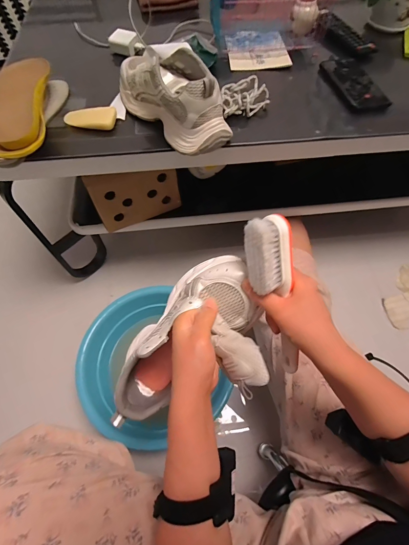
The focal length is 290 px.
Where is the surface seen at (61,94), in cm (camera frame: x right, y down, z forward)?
(-27.5, -34.1, 55.6)

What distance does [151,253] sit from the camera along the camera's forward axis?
963 mm

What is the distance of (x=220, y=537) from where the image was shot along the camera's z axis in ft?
0.924

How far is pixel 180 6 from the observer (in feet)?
2.460

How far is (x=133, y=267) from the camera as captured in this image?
0.945 meters

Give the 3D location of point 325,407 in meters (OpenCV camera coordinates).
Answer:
(0.180, 0.201, 0.429)

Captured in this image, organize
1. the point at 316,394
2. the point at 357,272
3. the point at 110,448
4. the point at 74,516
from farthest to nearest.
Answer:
the point at 357,272
the point at 316,394
the point at 110,448
the point at 74,516

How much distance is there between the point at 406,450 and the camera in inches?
11.41

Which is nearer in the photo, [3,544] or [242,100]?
[3,544]

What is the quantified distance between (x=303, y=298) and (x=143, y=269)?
716 mm

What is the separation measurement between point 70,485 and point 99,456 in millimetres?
69

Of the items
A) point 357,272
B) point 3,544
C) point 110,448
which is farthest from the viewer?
point 357,272

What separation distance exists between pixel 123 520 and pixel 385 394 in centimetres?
30.4

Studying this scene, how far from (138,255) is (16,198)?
396mm

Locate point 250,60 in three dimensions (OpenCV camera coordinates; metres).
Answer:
(0.098, -0.450, 0.614)

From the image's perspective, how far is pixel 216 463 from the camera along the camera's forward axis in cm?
31.2

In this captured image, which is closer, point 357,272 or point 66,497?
point 66,497

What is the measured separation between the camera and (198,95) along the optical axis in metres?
0.405

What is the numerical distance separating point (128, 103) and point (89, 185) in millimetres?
174

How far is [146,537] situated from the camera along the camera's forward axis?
30.6cm

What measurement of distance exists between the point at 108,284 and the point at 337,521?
758 mm

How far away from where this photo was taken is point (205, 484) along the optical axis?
29.1 cm

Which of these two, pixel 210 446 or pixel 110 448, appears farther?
pixel 110 448
